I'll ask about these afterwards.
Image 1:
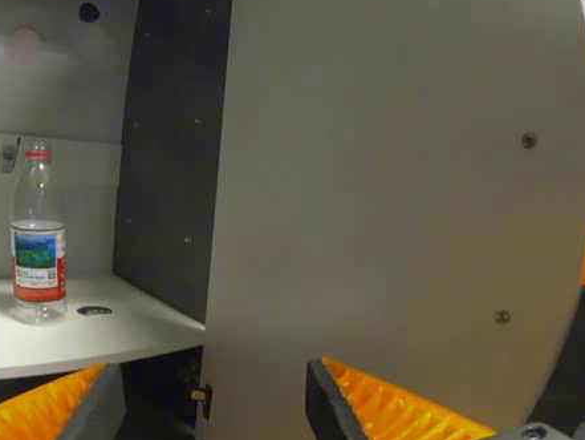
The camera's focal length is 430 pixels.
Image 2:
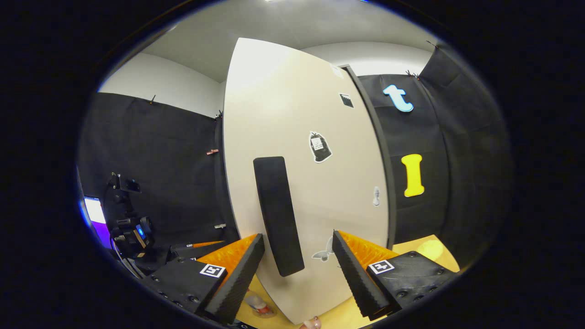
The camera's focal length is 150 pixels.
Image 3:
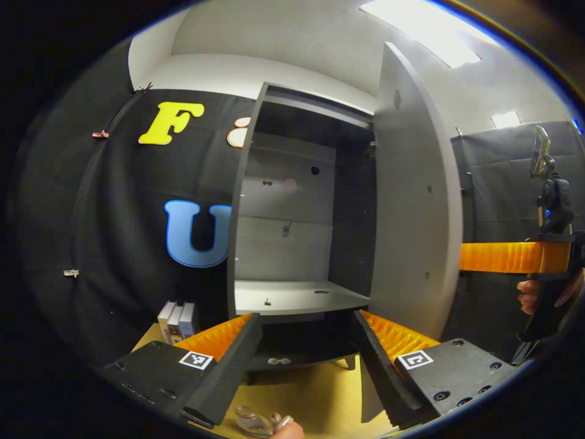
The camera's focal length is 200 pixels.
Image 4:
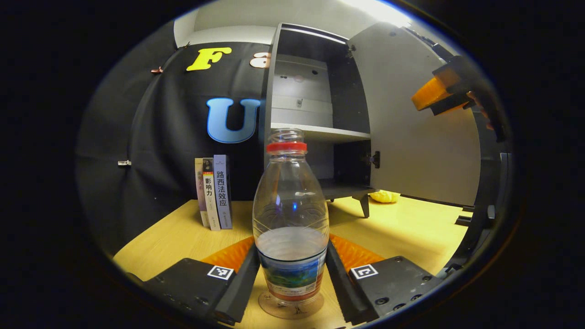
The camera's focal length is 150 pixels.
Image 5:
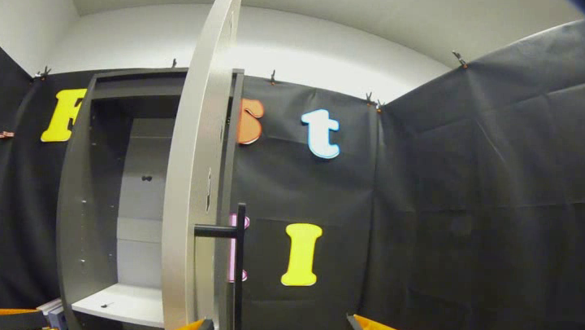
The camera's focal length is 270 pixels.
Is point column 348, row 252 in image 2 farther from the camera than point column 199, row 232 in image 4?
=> no
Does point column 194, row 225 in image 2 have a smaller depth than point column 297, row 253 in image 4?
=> no
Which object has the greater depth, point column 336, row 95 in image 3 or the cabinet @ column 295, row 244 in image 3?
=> point column 336, row 95 in image 3
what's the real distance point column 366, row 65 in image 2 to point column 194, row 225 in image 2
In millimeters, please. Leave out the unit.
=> 2122
